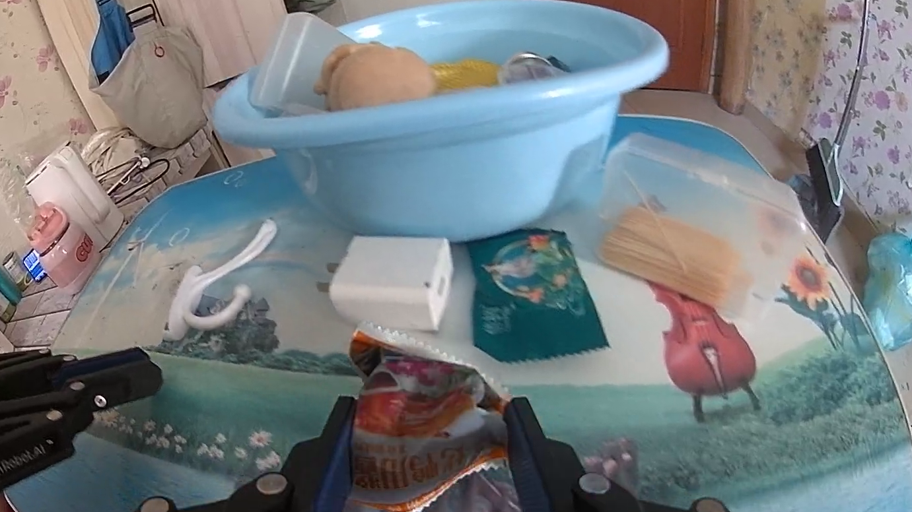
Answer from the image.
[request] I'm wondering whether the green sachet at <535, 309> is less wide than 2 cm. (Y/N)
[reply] N
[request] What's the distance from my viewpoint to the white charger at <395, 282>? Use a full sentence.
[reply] From the viewpoint of this photo, the white charger at <395, 282> is 16.4 cm away.
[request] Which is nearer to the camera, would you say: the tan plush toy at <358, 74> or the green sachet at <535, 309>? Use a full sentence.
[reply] Weighing the tan plush toy at <358, 74> against the green sachet at <535, 309> for camera distance, the nearer is the tan plush toy.
